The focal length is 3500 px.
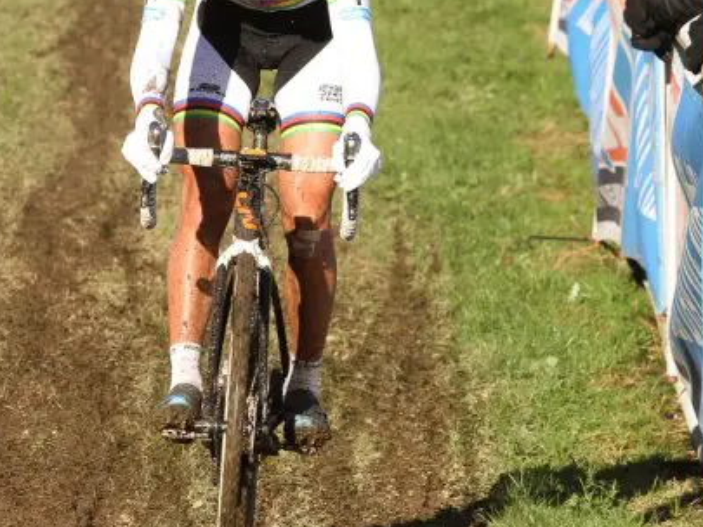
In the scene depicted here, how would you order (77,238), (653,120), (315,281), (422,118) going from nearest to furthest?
(315,281), (653,120), (77,238), (422,118)

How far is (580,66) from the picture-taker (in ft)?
94.1

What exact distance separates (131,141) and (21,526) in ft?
8.42

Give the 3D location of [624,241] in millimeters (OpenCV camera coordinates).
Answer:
(1623, -129, 20882)

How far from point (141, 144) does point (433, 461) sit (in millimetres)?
4094

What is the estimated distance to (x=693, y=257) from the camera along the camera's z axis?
15.2 meters

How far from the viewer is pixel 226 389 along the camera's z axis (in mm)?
13393

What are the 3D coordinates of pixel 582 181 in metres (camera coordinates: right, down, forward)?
(1.70, -0.61, 25.77)

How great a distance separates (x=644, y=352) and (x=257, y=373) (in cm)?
547

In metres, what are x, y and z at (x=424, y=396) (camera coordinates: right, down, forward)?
(0.37, 0.68, 17.99)

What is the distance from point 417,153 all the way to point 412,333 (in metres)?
7.05

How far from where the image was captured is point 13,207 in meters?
24.5

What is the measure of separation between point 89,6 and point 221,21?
21.6 metres

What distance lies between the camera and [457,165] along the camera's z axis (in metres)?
26.3

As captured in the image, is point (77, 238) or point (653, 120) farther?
point (77, 238)

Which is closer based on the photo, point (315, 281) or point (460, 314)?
point (315, 281)

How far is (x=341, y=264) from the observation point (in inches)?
875

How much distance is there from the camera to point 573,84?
101ft

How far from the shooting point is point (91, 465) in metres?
16.1

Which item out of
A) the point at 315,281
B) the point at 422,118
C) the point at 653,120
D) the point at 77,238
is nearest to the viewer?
the point at 315,281

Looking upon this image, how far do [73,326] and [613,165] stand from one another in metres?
3.81

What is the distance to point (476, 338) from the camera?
1938cm

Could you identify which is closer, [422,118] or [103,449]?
[103,449]
